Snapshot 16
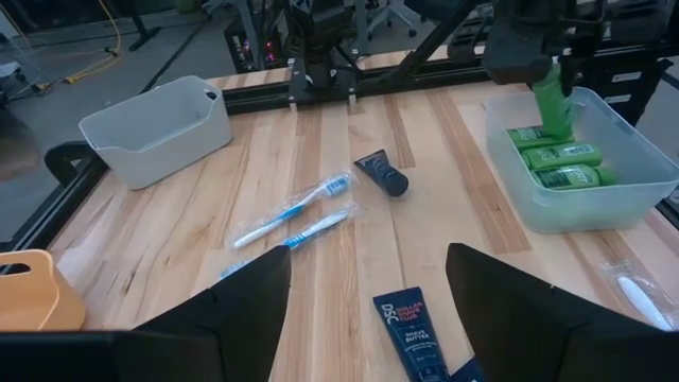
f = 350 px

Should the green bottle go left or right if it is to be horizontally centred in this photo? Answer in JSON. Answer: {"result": "left"}
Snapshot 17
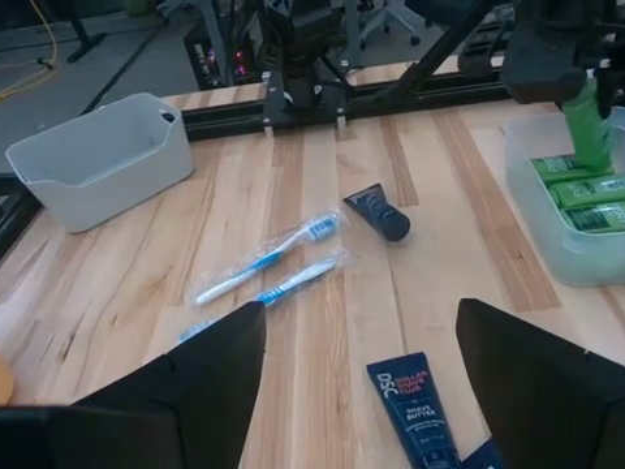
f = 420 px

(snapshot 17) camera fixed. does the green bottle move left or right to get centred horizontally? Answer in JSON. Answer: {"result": "left"}
